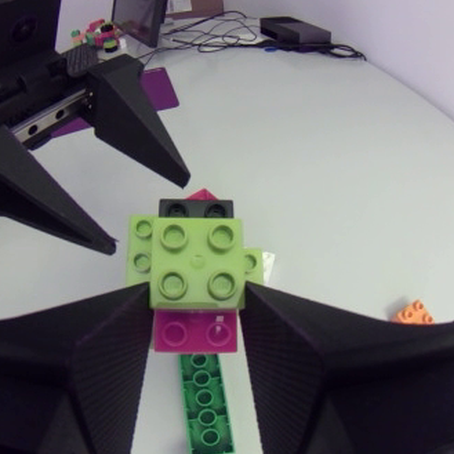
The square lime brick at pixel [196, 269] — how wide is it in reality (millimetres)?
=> 31
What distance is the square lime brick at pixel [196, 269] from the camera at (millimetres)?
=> 102
